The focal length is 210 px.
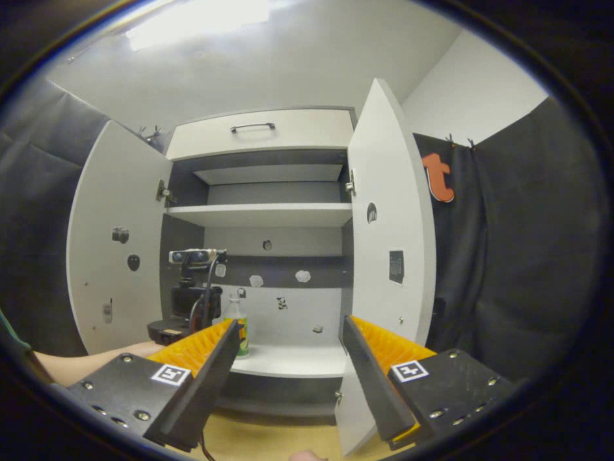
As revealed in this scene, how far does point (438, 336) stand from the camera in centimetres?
73.9

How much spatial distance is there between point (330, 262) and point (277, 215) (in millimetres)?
281

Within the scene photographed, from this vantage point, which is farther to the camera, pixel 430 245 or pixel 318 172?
pixel 318 172

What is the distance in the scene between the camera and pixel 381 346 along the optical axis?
9.9 centimetres

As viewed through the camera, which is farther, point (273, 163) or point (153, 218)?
point (273, 163)

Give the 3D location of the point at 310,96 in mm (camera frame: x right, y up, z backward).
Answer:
(74, 1608, -1797)

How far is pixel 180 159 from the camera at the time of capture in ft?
1.436

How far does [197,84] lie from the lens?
133.6 cm

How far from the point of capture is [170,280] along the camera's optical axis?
1.486ft

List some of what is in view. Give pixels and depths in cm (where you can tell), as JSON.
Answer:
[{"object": "dark handle", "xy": [252, 127], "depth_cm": 46.3}, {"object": "bare forearm", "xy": [86, 363]}, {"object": "wooden tabletop", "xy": [261, 444]}, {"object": "bottle", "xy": [239, 317]}]

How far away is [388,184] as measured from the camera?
0.245 metres

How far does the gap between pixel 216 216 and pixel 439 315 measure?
1014mm

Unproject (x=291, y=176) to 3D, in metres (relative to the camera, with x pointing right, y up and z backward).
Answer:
(-0.050, 0.200, -0.662)

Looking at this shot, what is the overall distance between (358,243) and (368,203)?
10.3 cm

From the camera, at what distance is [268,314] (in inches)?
26.04

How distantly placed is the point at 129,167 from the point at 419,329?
1.722 ft

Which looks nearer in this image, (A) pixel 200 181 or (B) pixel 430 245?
(B) pixel 430 245

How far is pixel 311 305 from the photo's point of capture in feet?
2.193
